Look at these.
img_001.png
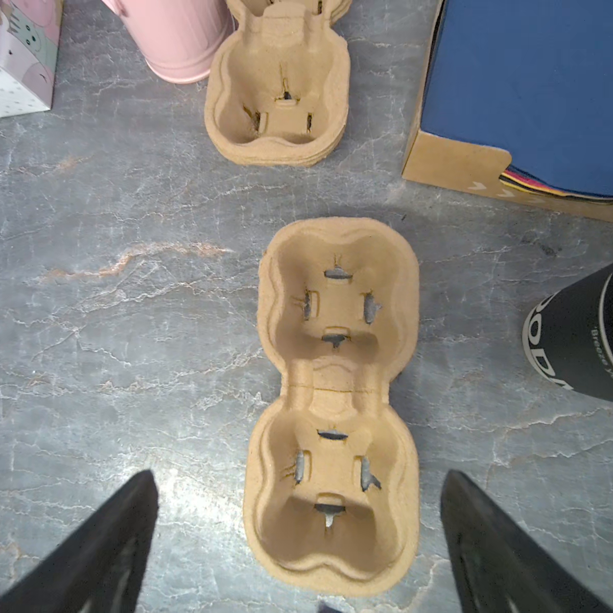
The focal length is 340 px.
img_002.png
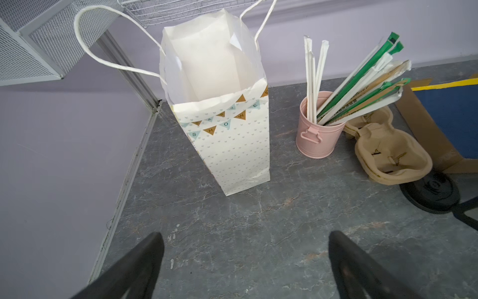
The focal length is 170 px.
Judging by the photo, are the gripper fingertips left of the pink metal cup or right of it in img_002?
left
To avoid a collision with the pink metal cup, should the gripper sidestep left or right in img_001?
right
